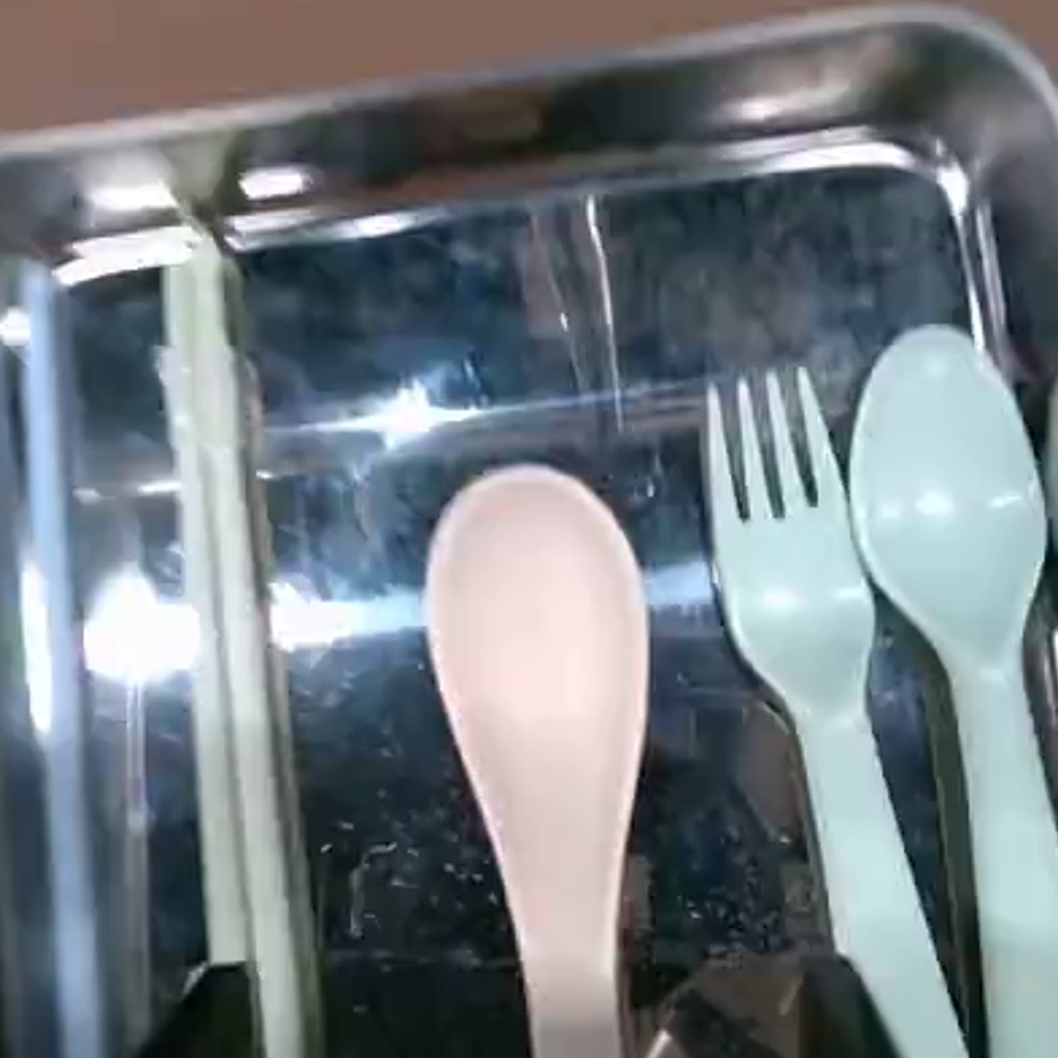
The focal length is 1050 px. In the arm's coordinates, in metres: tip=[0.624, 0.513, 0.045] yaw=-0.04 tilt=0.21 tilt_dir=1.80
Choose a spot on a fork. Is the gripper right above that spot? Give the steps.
Fork: pixel (811, 632)
Spot straight below the gripper: (551, 943)
Gap right in the picture ≈ 0.044 m
Gap up in the picture ≈ 0.052 m
Picture right, in the arm's axes = (cos(yaw), sin(yaw)) = (cos(-0.04), sin(-0.04)) = (0.999, -0.040)
Picture up, in the arm's axes = (-sin(yaw), cos(yaw)) = (0.040, 0.999)
Move = gap right × picture right + gap up × picture up = 0.044 × (0.999, -0.040) + 0.052 × (0.040, 0.999) = (0.046, 0.050) m
Goal = tip + move = (0.624, 0.513) + (0.046, 0.050) = (0.670, 0.563) m
Distance to move = √(0.046² + 0.050²) = 0.068 m
Lined up (within 0.02 m)? 0.068 ≥ 0.02, so no
